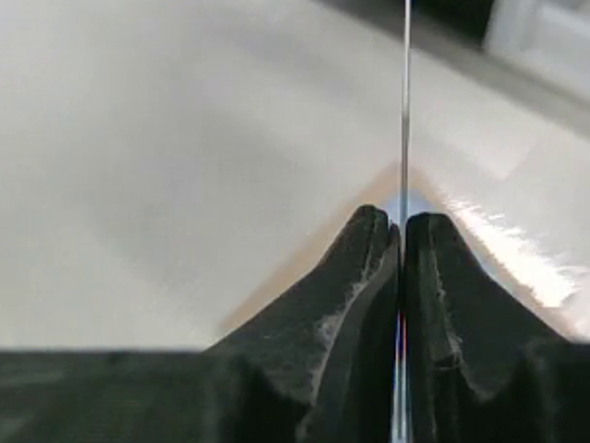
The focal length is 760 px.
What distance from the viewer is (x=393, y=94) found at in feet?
1.089

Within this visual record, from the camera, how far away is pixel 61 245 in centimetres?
37.4

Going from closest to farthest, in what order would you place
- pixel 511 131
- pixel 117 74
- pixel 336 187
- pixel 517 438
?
pixel 517 438, pixel 511 131, pixel 336 187, pixel 117 74

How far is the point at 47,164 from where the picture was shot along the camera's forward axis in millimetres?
395

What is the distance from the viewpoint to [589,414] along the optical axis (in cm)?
3.1

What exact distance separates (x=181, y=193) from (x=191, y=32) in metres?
0.089

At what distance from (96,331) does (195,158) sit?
0.086 metres

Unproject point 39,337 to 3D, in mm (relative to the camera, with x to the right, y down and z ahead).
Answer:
(-110, 49, 361)

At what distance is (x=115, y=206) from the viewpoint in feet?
1.210

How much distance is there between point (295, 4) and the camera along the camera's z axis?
0.370 metres

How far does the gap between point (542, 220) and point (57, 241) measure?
0.222m

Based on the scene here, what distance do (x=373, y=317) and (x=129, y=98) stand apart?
320mm

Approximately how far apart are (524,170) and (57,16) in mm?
275

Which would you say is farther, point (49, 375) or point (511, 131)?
point (511, 131)

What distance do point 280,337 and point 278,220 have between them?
248 mm

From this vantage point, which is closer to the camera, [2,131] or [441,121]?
[441,121]

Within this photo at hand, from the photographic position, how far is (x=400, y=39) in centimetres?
34.0

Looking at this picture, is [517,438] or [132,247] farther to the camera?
[132,247]

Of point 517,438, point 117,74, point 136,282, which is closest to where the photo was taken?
point 517,438

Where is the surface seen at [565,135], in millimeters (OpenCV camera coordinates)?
(109, -34, 295)

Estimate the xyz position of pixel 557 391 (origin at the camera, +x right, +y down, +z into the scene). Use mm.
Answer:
(11, 7, 32)

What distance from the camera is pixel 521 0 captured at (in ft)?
0.880

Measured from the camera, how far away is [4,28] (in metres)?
0.444
